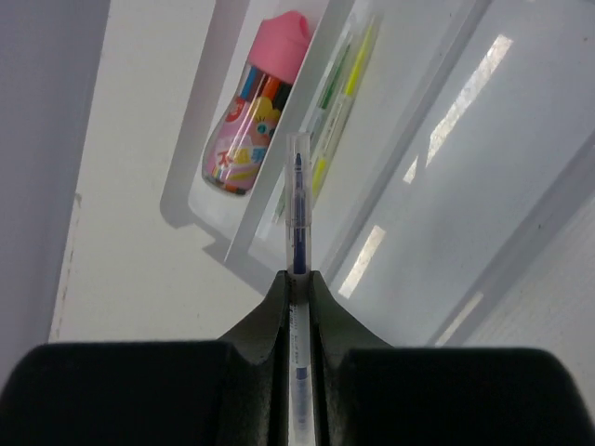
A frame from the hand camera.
Query: Figure out whether the pink tube at pixel (256, 121) or the spot at (213, 243) is nearer the camera.
Result: The pink tube at pixel (256, 121), by the look of it.
Query: farther from camera: the spot at (140, 118) or the spot at (394, 264)?
Result: the spot at (140, 118)
Query: is the white tray at pixel (483, 186) further away than 20 centimeters from cam
Result: yes
Query: What's the distance from my viewpoint to the yellow-green pen at pixel (339, 102) (centimeters)? Round it.
Result: Somewhere near 26 centimeters.
Query: How far does the camera sit from the spot at (414, 110) (centimeters)? Round it.
Result: 24 centimeters, roughly.
Query: Camera distance of the spot at (297, 187) (centimeters)? Round it.
Result: Approximately 15 centimeters.
Query: How far back from the lens is the spot at (338, 122) (centimeters)? Round it.
Result: It's roughly 27 centimeters from the lens.
